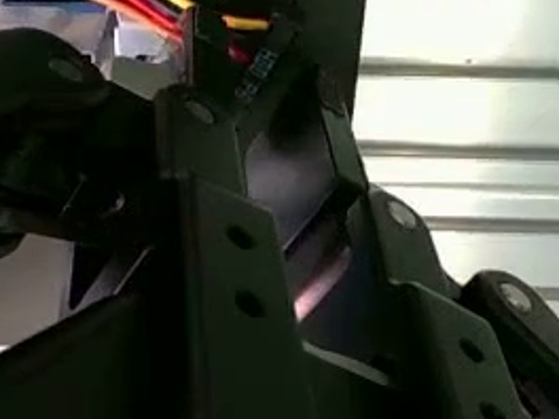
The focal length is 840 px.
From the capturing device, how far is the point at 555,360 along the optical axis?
116 mm

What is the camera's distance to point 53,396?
0.072m

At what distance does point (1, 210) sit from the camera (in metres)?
0.104

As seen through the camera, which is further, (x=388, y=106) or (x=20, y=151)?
(x=388, y=106)

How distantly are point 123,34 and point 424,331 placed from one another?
9.6 centimetres

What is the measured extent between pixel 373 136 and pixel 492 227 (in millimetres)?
78

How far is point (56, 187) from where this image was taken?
0.108 m

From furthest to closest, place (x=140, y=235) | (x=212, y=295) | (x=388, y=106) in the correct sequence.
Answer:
(x=388, y=106), (x=140, y=235), (x=212, y=295)

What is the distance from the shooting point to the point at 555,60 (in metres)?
0.364

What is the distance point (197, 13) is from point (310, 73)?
0.076ft

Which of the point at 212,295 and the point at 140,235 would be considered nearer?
the point at 212,295

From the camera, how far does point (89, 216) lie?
0.112 metres

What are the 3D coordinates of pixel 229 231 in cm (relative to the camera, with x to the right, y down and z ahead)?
(-0.6, 0.2, 9.5)

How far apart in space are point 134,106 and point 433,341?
0.052m

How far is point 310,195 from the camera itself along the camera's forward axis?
0.440ft

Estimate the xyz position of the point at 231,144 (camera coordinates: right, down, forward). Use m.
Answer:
(-0.007, -0.009, 0.120)

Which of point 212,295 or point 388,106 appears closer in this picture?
point 212,295

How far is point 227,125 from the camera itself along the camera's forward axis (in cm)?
12.3

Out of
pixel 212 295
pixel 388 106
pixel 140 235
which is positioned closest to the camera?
pixel 212 295

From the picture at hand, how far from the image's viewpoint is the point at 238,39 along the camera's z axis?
0.152 m

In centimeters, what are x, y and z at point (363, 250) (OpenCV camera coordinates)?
(1.2, 0.6, 12.5)

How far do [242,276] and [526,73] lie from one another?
30.6cm

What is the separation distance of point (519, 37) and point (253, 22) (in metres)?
0.227
